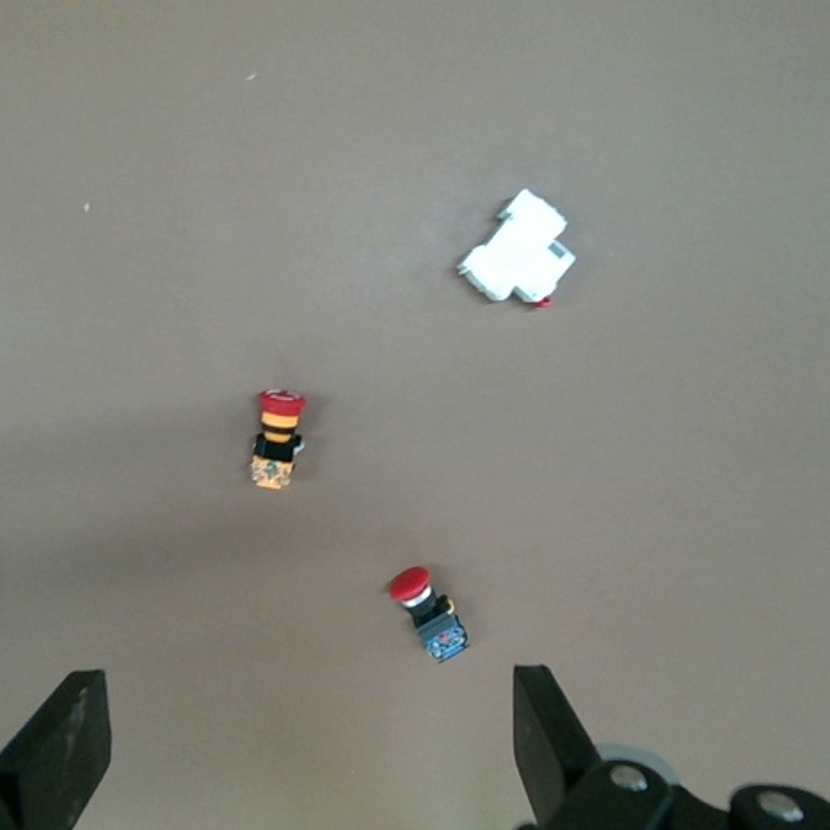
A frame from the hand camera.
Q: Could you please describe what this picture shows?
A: A plain grey-brown surface holds two red-capped push-button switches and a white plastic device resembling a circuit breaker, with dark gripper fingers visible at the bottom edge.
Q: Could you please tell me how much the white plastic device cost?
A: Sorry, the photo can't show its price.
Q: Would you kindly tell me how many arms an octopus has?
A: Eight arms.
Q: Width of the white breaker at (514, 251) please.
A: Roughly 8.3 cm.
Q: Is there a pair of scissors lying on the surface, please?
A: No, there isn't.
